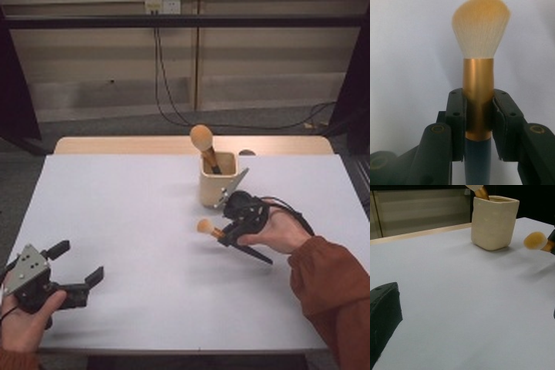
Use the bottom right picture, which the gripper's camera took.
Does the cup at (x=494, y=221) fit in 13 centimeters of space side to side? yes
i need the depth for the cup at (x=494, y=221)
A rough figure will do. 35 centimeters
